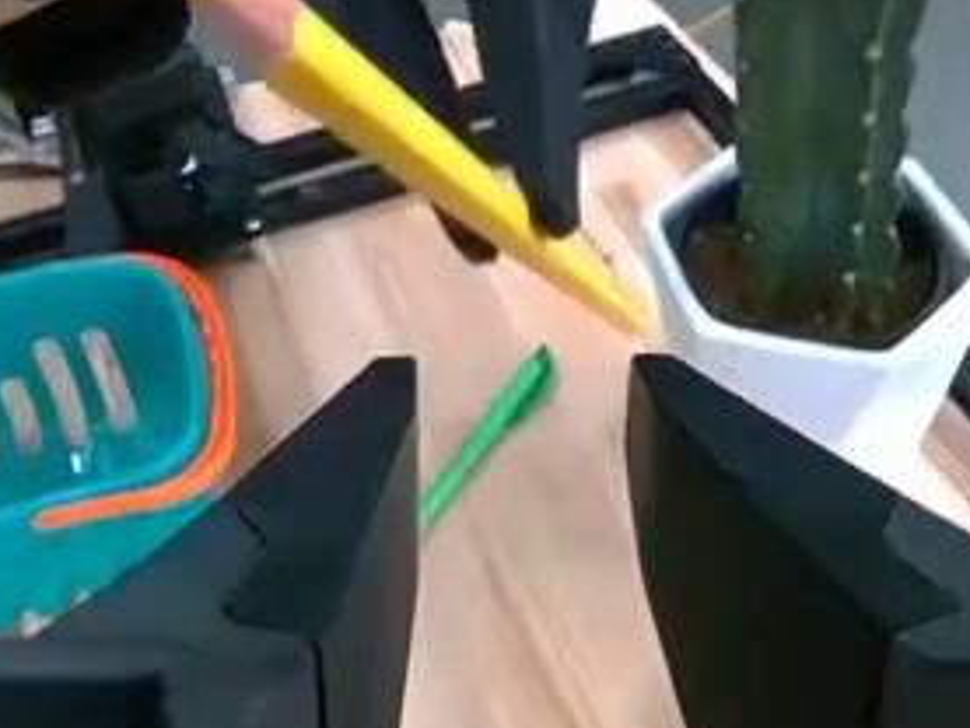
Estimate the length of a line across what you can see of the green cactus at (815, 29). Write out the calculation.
Physical size ≈ 6.0 cm
Edges: (737, 29), (919, 29)
Size in the image = 919 - 737 = 182 px
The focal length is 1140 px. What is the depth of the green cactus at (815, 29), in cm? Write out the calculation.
Depth = focal length × physical size / size in the image = 1140 × 6.0 / 182 = 37.6 cm
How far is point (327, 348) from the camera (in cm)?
66.4
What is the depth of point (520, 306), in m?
0.670
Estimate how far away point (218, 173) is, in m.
0.736
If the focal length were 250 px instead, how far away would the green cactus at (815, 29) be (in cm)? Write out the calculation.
Depth = focal length × physical size / size in the image = 250 × 6.0 / 182 = 8.2 cm
